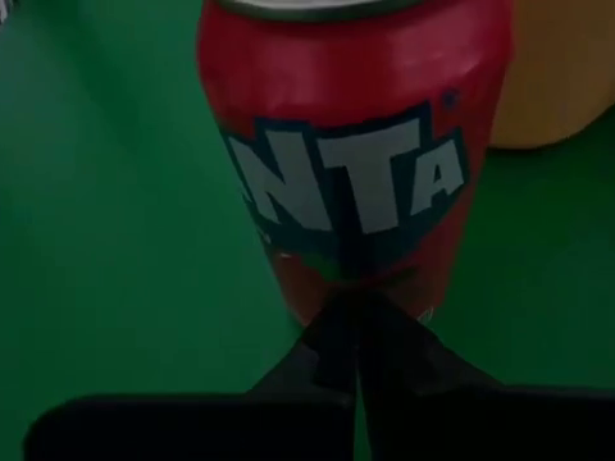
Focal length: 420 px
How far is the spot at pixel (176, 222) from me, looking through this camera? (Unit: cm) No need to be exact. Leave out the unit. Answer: 20
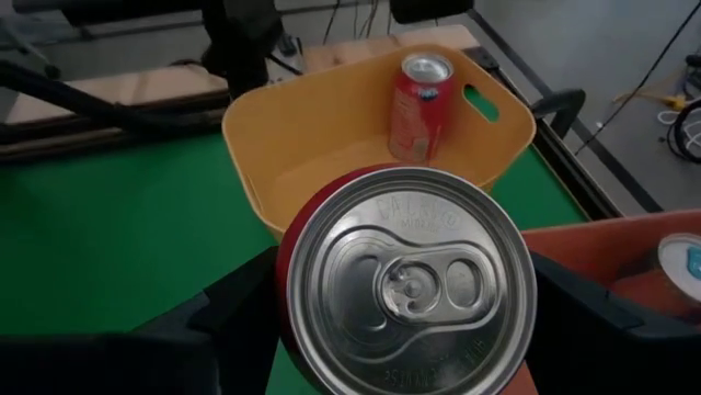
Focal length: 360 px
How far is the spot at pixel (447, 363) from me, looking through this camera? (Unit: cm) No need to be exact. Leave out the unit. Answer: 8
